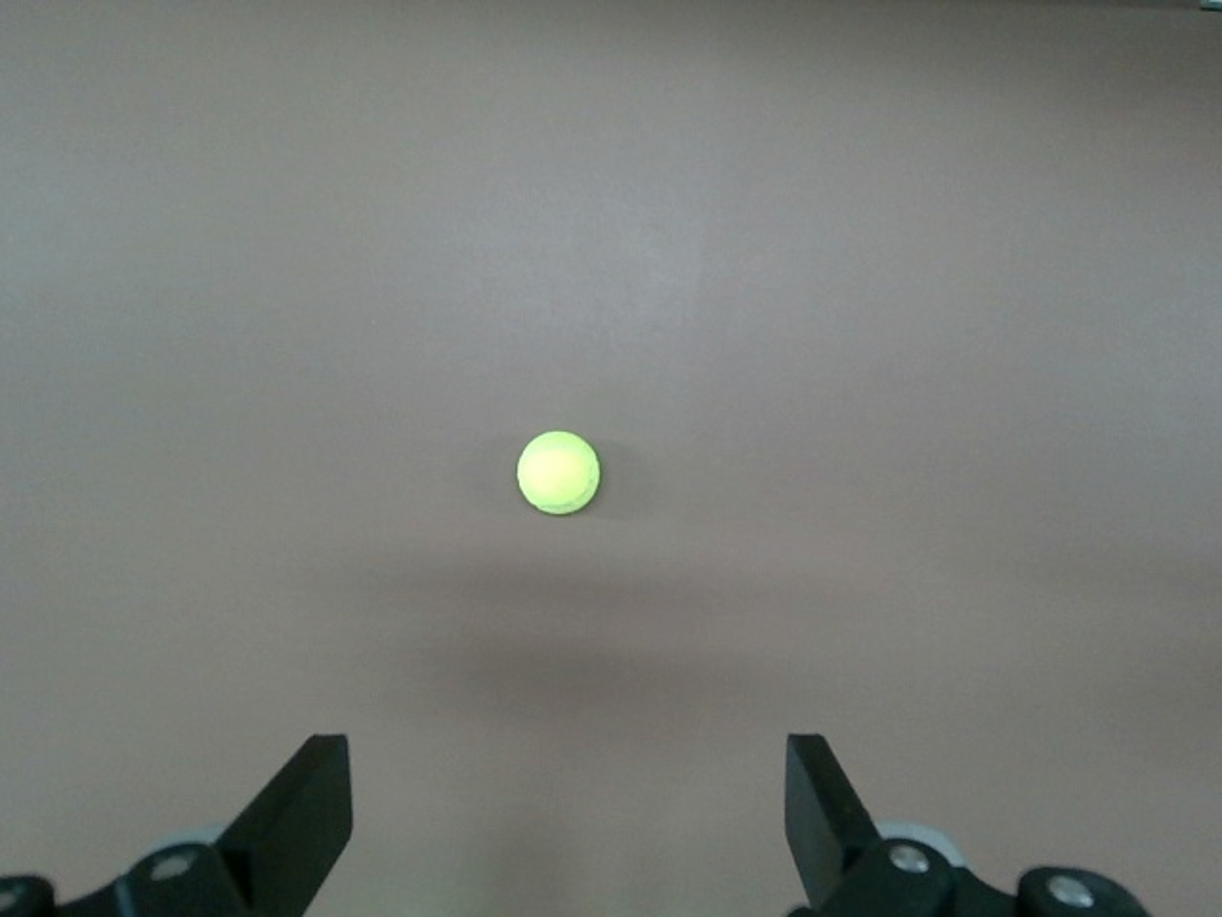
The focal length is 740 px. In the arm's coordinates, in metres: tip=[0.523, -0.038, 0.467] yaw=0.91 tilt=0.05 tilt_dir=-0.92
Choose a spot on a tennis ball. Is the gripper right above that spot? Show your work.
Tennis ball: pixel (558, 467)
Spot straight below the gripper: (611, 467)
Offset right in the picture ~ -0.040 m
Offset up in the picture ~ 0.008 m
Picture right, in the arm's axes = (cos(yaw), sin(yaw)) = (cos(0.91), sin(0.91)) = (0.614, 0.790)
Picture up, in the arm's axes = (-sin(yaw), cos(yaw)) = (-0.790, 0.614)
Move = offset right * picture right + offset up * picture up = -0.040 * (0.614, 0.790) + 0.008 * (-0.790, 0.614) = (-0.031, -0.027) m
Goal = tip + move = (0.523, -0.038) + (-0.031, -0.027) = (0.492, -0.065) m
Length of the move = sqrt((-0.031)**2 + (-0.027)**2) = 0.041 m
Lined up (within 0.02 m)? 0.041 >= 0.02, so no
